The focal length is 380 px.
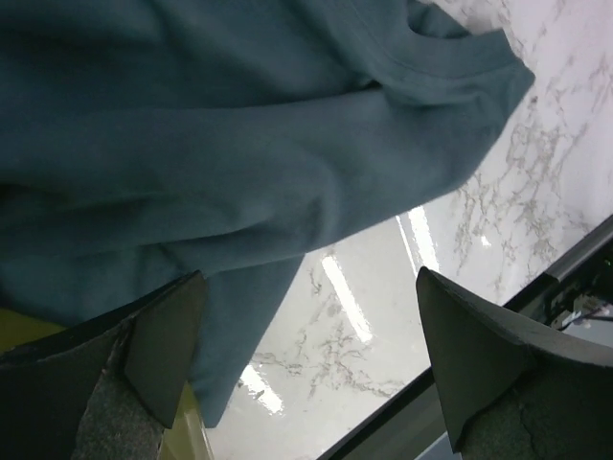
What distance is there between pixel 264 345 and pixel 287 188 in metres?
0.151

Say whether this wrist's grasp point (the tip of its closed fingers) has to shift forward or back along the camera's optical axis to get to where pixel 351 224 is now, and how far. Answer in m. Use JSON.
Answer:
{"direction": "forward", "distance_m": 0.077}

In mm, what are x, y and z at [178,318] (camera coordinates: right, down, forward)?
(-44, 28, 122)

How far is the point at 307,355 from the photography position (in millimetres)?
318

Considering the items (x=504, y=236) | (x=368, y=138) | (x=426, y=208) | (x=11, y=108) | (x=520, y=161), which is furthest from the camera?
(x=504, y=236)

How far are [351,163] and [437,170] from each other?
0.240 feet

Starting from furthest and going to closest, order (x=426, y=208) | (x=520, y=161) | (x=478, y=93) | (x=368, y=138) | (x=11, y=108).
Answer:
(x=520, y=161), (x=426, y=208), (x=478, y=93), (x=368, y=138), (x=11, y=108)

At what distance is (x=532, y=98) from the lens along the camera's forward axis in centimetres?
31.8

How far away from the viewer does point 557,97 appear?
1.096ft

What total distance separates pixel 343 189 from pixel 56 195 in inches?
5.29

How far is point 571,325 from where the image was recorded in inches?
21.31

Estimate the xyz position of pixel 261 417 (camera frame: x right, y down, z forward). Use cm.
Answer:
(-4.3, 16.1, 32.4)

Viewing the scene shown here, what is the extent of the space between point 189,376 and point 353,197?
15.6cm

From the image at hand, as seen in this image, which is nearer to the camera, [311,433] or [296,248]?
[296,248]

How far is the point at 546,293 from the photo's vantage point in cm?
47.8

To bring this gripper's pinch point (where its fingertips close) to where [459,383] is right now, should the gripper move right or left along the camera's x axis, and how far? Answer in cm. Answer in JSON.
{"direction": "right", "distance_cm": 4.4}

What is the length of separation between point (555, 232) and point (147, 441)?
18.35 inches

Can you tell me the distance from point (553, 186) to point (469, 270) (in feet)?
0.417

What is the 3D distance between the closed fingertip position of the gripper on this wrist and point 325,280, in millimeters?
145

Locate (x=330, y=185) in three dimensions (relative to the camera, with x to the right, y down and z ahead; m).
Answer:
(0.010, -0.024, 0.199)

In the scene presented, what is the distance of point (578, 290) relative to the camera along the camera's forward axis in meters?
0.502

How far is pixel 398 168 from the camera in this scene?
0.226 m

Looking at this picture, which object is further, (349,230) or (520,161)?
(520,161)

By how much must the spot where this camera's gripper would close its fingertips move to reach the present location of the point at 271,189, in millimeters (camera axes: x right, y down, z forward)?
(-18, -40, 38)

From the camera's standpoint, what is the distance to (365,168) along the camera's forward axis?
21.2 centimetres

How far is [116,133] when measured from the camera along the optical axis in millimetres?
152

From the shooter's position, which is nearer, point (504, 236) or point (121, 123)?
point (121, 123)
